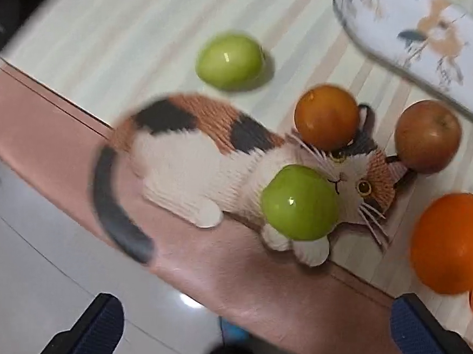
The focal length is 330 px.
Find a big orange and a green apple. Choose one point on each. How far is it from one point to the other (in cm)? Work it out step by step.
Big orange: at (455, 236), depth ≈ 21.6 cm
Green apple: at (299, 202), depth ≈ 23.1 cm
Gap in the image plane ≈ 12.3 cm
Depth gap = 23.1 − 21.6 = 1.5 cm
Distance = √(gap in the image plane² + depth gap²) = √(12.3² + 1.5²) = 12.4 cm
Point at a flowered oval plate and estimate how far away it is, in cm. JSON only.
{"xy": [395, 16], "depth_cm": 31.2}
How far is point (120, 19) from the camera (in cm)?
30.9
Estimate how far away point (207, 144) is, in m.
0.282
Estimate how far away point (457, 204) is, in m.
0.230
